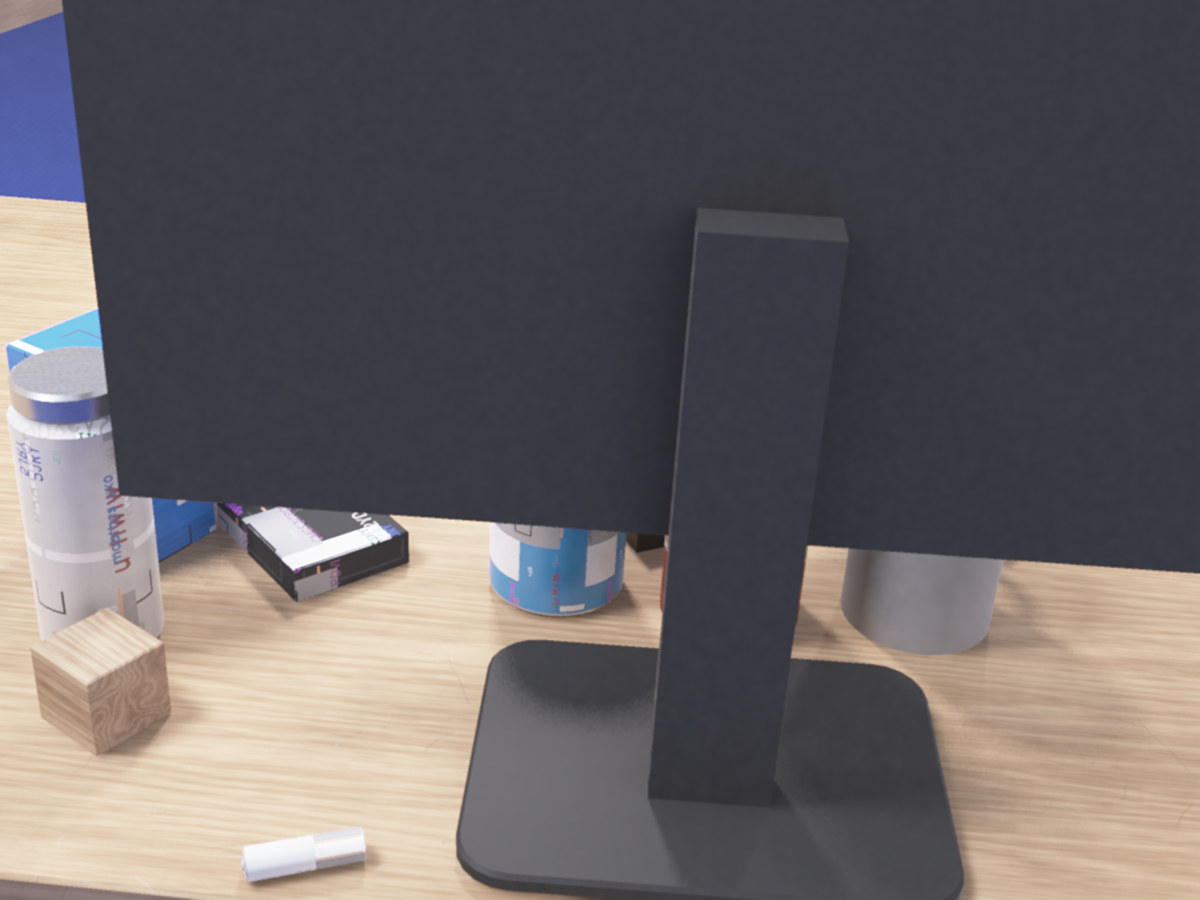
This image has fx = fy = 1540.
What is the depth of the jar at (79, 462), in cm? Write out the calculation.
True span ~ 12.8 cm
Endpoints: (62, 347), (102, 609)
Apparent span = sqrt((102 - 62)**2 + (609 - 347)**2) = 265 px
Distance = focal length * true span / apparent span = 1540 * 12.8 / 265 = 74.4 cm
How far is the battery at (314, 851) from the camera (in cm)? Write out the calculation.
True span ~ 5.1 cm
Endpoints: (241, 865), (364, 843)
Apparent span = sqrt((364 - 241)**2 + (865 - 843)**2) = 125 px
Distance = focal length * true span / apparent span = 1540 * 5.1 / 125 = 62.8 cm
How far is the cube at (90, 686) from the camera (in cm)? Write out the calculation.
True span ~ 6.8 cm
Endpoints: (40, 713), (164, 649)
Apparent span = sqrt((164 - 40)**2 + (713 - 649)**2) = 140 px
Distance = focal length * true span / apparent span = 1540 * 6.8 / 140 = 74.8 cm
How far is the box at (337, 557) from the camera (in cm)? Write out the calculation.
True span ~ 9.0 cm
Endpoints: (245, 551), (406, 563)
Apparent span = sqrt((406 - 245)**2 + (563 - 551)**2) = 161 px
Distance = focal length * true span / apparent span = 1540 * 9.0 / 161 = 86.1 cm
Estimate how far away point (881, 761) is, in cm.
72.2
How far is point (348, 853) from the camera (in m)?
0.653
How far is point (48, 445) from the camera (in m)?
0.703
